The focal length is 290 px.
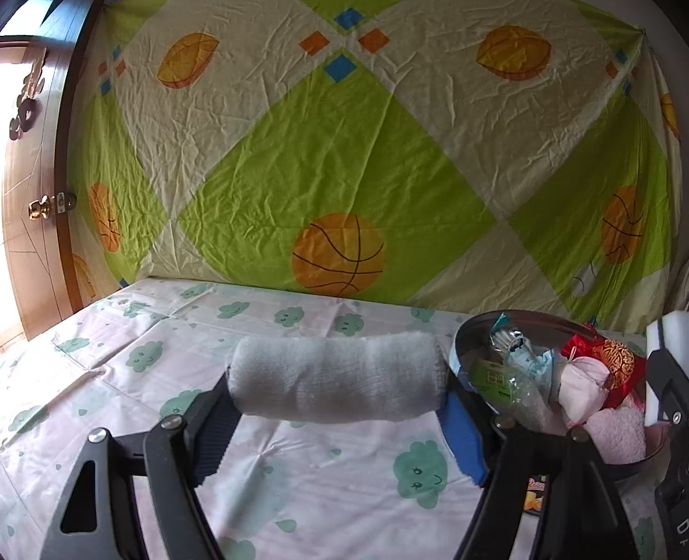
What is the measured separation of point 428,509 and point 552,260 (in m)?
0.443

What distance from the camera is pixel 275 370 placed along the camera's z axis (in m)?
0.090

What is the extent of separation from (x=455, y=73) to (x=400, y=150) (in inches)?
6.16

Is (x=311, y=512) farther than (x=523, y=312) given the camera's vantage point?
No

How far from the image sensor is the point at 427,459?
19.0 centimetres

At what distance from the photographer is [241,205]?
1.393 ft

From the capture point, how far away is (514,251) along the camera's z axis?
0.407 m

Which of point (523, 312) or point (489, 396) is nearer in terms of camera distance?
point (489, 396)

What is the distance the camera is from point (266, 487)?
15.7cm

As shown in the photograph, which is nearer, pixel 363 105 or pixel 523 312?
pixel 523 312

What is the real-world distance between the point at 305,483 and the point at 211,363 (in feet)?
0.604

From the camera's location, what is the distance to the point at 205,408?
0.250 feet

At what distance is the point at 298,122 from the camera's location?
0.368m

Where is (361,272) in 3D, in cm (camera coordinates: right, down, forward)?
(2.6, -1.2, 44.8)

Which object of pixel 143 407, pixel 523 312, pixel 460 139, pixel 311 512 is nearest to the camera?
pixel 311 512

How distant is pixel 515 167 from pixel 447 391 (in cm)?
39.4

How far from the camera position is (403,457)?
0.193m

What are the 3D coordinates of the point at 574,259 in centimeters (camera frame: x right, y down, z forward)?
(41.3, -4.2, 38.5)

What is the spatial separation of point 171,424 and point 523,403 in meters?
0.243

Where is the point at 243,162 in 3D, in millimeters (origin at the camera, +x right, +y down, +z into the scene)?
(-157, -185, 399)

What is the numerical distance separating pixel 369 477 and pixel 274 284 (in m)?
0.367

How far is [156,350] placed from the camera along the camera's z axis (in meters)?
0.295

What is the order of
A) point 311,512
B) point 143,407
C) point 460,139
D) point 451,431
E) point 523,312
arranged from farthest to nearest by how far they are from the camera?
point 460,139 → point 523,312 → point 143,407 → point 311,512 → point 451,431
